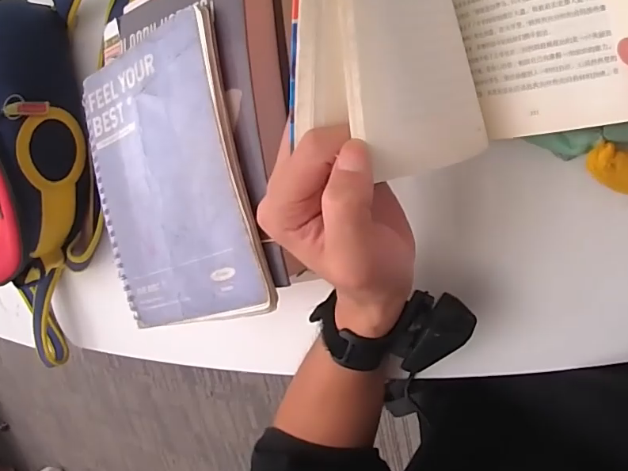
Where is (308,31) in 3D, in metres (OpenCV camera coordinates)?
(-0.005, -0.087, 0.198)

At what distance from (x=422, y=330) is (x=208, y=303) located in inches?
5.60

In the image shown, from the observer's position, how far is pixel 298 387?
36.5 centimetres

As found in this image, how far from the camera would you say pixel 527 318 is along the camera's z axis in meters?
0.311

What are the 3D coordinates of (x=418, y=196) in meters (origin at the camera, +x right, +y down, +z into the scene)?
(0.075, -0.028, 0.343)

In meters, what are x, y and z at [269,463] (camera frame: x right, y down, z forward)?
(-0.046, 0.187, 0.370)

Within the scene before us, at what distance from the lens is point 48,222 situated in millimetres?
468

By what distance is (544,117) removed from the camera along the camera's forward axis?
9.44 inches

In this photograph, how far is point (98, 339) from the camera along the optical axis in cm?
57.1

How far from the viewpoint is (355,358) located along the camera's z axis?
29.4 centimetres

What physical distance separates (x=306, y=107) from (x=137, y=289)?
0.218 meters

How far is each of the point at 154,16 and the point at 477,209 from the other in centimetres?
27.7

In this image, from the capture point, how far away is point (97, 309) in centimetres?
56.0

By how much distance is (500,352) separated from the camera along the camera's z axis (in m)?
0.325

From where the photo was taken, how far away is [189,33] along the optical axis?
0.964ft
